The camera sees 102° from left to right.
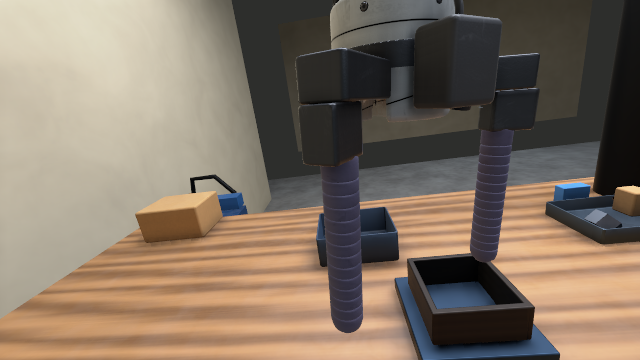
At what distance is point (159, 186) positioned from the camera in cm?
141.7

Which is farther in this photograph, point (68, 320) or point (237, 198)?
point (237, 198)

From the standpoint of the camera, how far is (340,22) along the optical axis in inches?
5.32

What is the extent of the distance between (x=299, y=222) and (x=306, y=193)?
112.59 inches

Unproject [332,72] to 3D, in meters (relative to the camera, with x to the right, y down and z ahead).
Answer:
(0.004, -0.038, 0.093)

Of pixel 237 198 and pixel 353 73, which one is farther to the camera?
pixel 237 198

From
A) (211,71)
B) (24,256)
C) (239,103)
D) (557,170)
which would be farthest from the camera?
(557,170)

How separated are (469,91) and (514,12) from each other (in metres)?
7.90

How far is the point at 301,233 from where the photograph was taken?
0.64 meters

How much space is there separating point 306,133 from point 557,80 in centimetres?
845.5

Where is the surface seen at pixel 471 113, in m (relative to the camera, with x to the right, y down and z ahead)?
(3.695, -1.622, 6.390)

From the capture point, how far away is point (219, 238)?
26.75 inches

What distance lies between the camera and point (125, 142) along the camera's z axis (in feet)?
4.02

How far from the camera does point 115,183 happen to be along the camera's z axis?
1146mm

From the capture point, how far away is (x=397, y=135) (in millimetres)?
6635

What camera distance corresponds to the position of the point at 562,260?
0.43 m

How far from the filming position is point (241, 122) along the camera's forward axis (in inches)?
108.17

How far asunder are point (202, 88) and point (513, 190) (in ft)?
6.76

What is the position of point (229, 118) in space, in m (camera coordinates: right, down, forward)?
(-0.846, -0.575, 2.451)

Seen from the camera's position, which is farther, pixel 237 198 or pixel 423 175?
pixel 423 175

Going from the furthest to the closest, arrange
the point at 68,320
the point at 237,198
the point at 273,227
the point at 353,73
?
1. the point at 237,198
2. the point at 273,227
3. the point at 68,320
4. the point at 353,73

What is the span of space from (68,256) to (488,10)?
776.4 centimetres

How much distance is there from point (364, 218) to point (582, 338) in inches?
14.41
